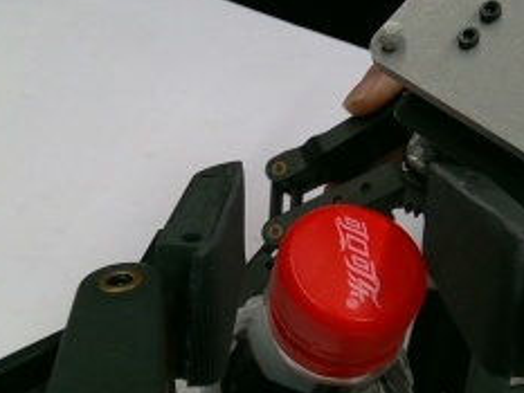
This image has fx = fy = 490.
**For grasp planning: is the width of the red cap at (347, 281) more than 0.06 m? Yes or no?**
no

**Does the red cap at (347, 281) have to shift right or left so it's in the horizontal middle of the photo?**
left

